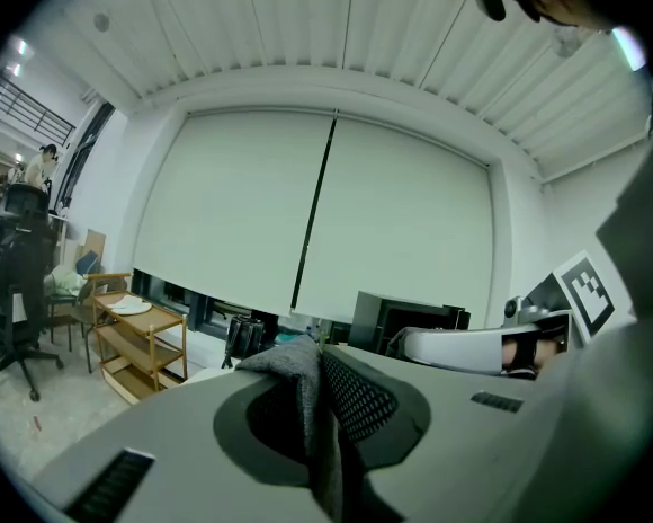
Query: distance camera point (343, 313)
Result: 1152 mm
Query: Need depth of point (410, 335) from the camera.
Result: 122 mm
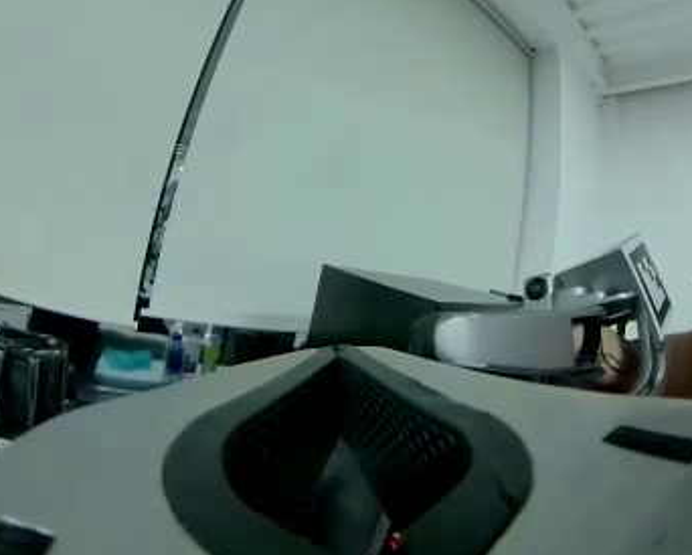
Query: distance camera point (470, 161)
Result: 1275 mm
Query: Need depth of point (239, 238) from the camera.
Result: 830 mm
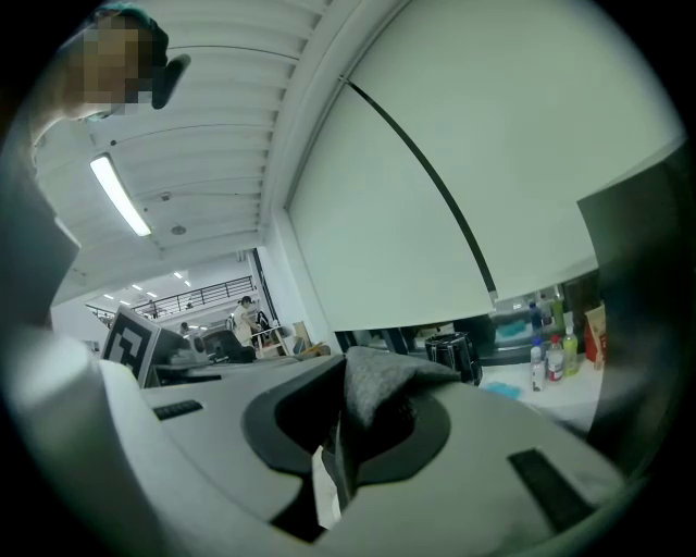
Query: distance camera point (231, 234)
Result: 2550 mm
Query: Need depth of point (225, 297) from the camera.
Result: 5077 mm
